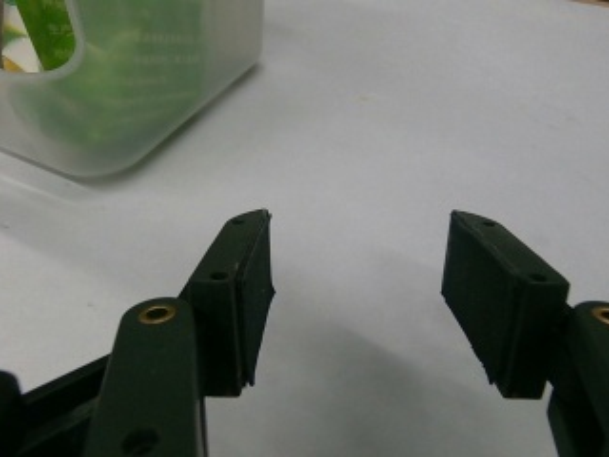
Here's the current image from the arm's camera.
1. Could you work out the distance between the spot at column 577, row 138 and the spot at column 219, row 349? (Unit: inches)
7.9 inches.
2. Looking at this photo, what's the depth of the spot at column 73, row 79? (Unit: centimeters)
13.2 centimeters.
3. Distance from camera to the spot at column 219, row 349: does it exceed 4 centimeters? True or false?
True.
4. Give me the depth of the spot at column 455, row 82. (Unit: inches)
8.8 inches.
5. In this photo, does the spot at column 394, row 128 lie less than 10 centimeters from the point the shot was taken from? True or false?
False.
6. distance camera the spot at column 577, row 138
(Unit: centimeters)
19.3 centimeters.
